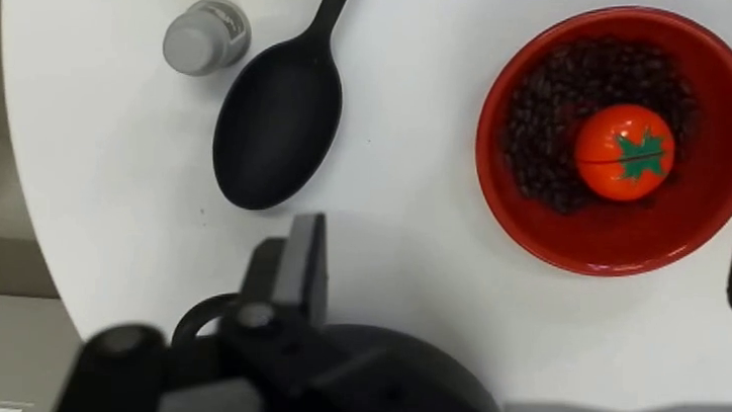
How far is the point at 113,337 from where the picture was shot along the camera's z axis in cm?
10.9

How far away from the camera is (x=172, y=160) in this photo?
52.1 cm

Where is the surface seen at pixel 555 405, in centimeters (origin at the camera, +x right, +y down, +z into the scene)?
(14.1, 14.7, 55.7)

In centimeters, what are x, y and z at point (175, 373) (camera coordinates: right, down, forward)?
(-2.7, 2.4, 11.0)

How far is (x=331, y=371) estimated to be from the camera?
0.099 meters

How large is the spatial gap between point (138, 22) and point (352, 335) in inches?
10.01

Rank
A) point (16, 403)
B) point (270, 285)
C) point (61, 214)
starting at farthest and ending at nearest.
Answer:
point (16, 403)
point (61, 214)
point (270, 285)

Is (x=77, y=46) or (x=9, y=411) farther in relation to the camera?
(x=9, y=411)

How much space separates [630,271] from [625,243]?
0.021 m

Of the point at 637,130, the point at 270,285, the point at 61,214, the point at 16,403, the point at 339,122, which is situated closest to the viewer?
the point at 270,285

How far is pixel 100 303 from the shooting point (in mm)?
566

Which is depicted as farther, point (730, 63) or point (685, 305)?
point (685, 305)

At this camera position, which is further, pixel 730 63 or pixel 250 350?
pixel 730 63

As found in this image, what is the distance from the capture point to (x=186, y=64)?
0.430 metres

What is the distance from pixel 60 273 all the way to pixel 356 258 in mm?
223

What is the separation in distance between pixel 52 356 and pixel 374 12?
105.5 centimetres

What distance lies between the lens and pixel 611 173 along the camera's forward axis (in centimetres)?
45.0

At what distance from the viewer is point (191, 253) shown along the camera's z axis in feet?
1.773

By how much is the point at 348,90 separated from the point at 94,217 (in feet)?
0.688

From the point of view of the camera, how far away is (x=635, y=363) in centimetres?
54.0

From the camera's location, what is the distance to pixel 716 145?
1.468 ft

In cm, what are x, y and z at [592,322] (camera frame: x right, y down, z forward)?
(16.2, 8.3, 53.2)

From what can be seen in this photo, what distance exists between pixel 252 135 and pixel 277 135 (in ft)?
0.052
